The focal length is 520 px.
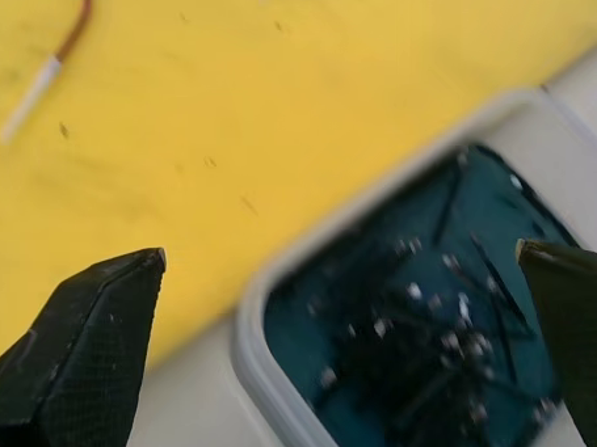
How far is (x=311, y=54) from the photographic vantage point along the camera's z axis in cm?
26.7

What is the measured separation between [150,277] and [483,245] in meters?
0.201

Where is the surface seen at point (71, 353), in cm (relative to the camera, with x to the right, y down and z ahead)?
(-2.8, 1.6, 6.4)

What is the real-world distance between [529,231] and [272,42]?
168 millimetres

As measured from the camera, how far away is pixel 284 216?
0.227 metres

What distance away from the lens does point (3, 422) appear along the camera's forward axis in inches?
2.21

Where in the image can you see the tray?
(276,420)

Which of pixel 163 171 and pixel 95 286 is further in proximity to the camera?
pixel 163 171

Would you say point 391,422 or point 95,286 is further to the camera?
point 391,422

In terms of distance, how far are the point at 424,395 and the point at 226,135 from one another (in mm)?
145

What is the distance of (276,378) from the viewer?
7.40 inches

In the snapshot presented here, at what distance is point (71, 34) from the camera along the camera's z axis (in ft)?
0.740

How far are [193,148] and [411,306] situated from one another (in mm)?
121

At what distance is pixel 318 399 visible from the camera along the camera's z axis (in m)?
0.204

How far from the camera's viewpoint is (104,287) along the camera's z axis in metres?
0.077

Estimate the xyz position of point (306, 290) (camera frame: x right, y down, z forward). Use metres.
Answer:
(0.004, 0.028, 0.217)

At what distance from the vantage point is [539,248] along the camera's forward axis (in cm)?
9.4

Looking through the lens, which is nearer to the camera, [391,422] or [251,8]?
[391,422]
